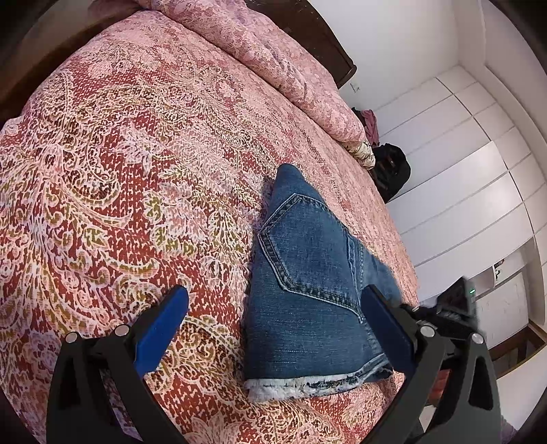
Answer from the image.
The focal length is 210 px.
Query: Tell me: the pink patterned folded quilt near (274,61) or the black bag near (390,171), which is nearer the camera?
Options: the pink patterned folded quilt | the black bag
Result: the pink patterned folded quilt
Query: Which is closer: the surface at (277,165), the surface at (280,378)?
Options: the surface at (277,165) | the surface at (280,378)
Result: the surface at (280,378)
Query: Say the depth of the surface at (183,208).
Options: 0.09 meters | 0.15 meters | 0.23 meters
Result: 0.15 meters
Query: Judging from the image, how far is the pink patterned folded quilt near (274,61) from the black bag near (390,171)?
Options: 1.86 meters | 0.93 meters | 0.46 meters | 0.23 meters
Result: 1.86 meters
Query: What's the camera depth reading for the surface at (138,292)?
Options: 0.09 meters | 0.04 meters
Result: 0.09 meters
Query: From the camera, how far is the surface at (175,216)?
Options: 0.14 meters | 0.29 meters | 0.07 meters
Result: 0.14 meters
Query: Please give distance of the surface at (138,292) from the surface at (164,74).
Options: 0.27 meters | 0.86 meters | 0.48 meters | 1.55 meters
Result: 0.27 meters
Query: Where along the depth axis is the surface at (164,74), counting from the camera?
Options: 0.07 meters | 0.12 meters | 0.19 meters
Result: 0.19 meters
